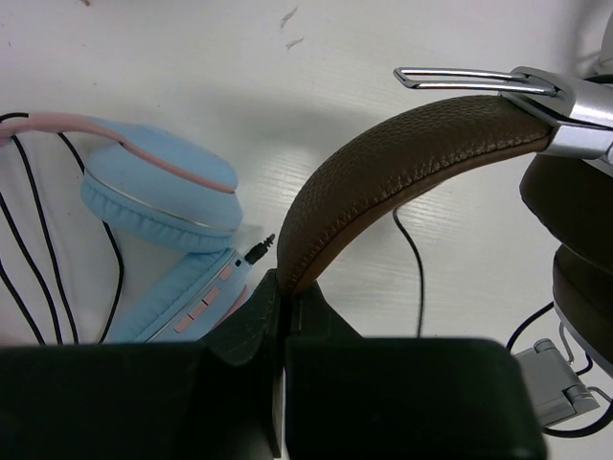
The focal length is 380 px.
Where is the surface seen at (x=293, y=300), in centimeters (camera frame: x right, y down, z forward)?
(-0.5, 2.0, 10.6)

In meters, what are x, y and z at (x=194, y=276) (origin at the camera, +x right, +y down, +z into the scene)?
(-0.063, 0.025, 0.204)

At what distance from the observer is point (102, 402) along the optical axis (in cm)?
3.0

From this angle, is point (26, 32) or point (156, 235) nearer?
point (156, 235)

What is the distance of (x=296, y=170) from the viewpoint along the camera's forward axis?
0.901 ft

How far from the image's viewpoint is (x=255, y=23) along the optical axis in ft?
0.83

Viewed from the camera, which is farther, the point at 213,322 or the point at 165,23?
the point at 165,23

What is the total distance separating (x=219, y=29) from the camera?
0.817ft

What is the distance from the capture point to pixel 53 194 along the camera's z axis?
244 mm

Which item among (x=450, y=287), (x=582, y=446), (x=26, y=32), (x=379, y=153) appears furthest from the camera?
(x=582, y=446)

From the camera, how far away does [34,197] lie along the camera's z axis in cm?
24.0

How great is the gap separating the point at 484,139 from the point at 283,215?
0.20 meters

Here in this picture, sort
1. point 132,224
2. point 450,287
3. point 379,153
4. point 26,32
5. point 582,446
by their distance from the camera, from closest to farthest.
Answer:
point 379,153, point 132,224, point 26,32, point 450,287, point 582,446

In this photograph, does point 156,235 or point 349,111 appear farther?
point 349,111

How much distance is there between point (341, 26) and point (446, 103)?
0.646ft

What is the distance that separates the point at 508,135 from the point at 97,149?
194 millimetres

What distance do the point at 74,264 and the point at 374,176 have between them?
0.24 m

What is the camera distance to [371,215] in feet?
0.31

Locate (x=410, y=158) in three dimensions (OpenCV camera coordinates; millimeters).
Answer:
(25, -18, 93)

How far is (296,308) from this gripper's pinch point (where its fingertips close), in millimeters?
50

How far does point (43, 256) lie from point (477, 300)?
33.5 cm

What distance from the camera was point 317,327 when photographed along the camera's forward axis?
0.09 m

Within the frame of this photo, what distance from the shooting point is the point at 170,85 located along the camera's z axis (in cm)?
24.8

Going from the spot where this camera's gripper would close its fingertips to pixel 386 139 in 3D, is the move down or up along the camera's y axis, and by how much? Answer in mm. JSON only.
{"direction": "up", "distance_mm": 43}

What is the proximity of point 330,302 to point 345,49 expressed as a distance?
189 mm

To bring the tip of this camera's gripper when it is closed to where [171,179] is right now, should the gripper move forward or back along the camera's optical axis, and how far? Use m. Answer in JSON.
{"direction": "forward", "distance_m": 0.040}

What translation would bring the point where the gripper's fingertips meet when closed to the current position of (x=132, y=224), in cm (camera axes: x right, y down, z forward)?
(-8.3, -2.1, 3.9)
